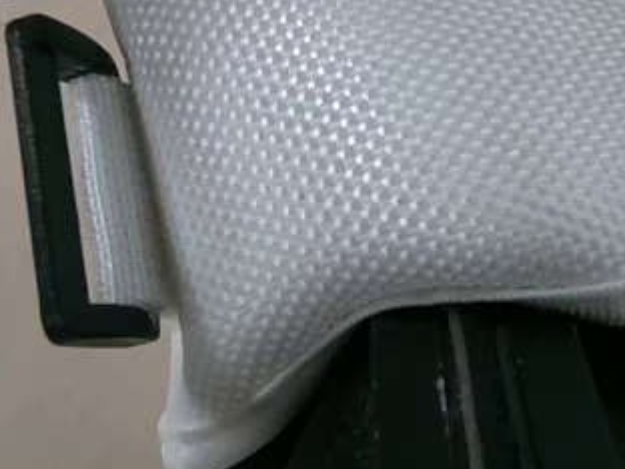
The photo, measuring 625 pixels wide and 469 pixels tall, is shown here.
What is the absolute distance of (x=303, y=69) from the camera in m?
0.073

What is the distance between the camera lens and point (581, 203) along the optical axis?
0.066 meters

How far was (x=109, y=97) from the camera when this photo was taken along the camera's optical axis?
0.270ft

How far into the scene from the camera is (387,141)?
68 millimetres

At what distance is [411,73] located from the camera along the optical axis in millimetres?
70

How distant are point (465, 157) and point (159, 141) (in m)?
0.032

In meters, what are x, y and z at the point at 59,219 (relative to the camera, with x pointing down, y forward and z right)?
(-0.001, 0.075, -0.023)

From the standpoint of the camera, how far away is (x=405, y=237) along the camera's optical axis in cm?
6.6

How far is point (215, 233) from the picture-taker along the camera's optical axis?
0.244 ft

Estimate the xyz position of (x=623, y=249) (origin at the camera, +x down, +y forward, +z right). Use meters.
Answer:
(0.001, 0.066, 0.027)

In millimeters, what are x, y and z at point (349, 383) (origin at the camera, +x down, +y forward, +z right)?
(13, 69, 3)

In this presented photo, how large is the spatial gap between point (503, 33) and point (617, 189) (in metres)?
0.019

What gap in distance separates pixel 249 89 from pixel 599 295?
3.7 cm

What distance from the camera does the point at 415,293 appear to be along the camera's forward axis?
6.7cm

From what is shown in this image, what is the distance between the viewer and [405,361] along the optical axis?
0.216 feet

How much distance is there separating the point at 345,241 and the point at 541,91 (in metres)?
0.023

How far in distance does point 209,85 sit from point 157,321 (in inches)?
0.93
